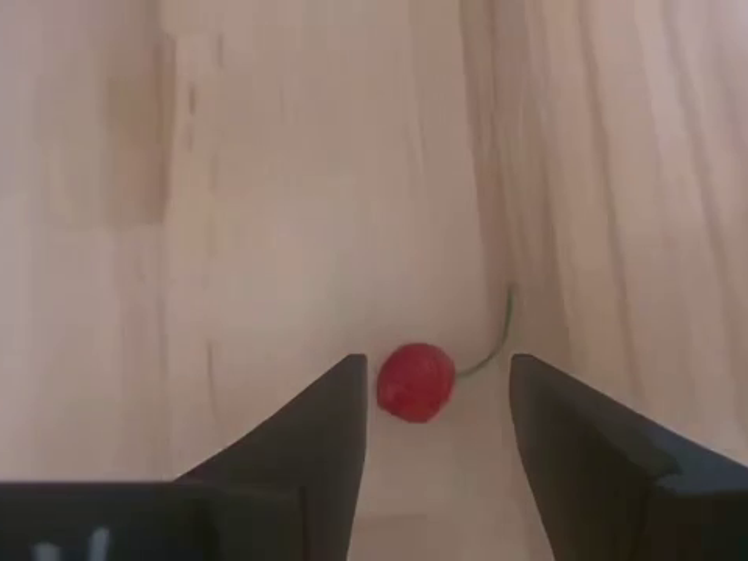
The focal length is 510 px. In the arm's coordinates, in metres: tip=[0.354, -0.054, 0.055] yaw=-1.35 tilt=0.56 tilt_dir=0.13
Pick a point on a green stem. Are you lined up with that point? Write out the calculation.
Green stem: at (472, 371)
Where the gripper would land: (421, 375)
Error right in the image ≈ 0.019 m
Error up in the image ≈ 0.002 m
Image right, in the arm's axes = (cos(yaw), sin(yaw)) = (cos(-1.35), sin(-1.35)) = (0.219, -0.976)
Image up, in the arm's axes = (-sin(yaw), cos(yaw)) = (0.976, 0.219)
Move = error right × image right + error up × image up = 0.019 × (0.219, -0.976) + 0.002 × (0.976, 0.219) = (0.006, -0.018) m
Target = tip + move = (0.354, -0.054) + (0.006, -0.018) = (0.360, -0.072) m
Length of the move = √(0.006² + (-0.018)²) = 0.019 m
Lined up (within 0.02 m)? 0.019 < 0.02, so yes
